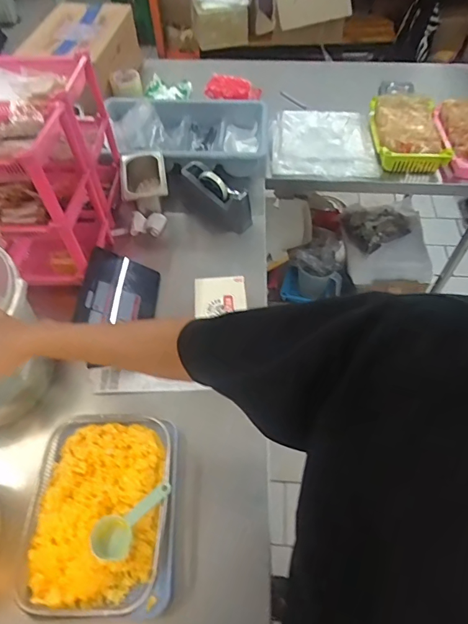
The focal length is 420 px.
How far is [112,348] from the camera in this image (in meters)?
0.525

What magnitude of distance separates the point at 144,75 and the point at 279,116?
19.24 inches

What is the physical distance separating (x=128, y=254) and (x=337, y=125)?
719 millimetres

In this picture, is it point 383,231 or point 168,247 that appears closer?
point 168,247

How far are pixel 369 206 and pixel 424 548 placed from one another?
4.821 feet

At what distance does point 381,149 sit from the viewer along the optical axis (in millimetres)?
1194

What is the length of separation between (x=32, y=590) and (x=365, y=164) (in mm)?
1218

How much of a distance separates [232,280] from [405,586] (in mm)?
607

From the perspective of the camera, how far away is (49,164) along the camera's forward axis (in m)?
0.880

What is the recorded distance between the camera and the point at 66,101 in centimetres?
81.0

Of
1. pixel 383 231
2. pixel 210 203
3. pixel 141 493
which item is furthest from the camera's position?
pixel 383 231

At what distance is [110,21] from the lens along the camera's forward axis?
140.4 centimetres

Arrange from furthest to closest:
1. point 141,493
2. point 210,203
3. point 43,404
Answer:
1. point 210,203
2. point 43,404
3. point 141,493

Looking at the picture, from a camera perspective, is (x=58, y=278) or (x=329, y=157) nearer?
(x=58, y=278)

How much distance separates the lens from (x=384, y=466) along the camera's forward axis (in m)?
0.518

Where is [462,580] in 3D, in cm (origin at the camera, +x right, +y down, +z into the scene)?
(26.3, 31.0, 48.6)

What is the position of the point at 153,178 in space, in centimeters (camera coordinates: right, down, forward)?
(-21.9, -35.9, 113.7)

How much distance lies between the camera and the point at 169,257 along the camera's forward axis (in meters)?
1.112

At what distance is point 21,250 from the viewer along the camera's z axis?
1.043 metres

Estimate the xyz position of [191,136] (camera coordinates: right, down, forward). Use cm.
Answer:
(-13.1, -54.3, 130.1)

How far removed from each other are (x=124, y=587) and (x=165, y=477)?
6.47 inches

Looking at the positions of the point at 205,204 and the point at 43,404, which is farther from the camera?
the point at 205,204

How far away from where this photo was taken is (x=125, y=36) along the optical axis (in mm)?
1448
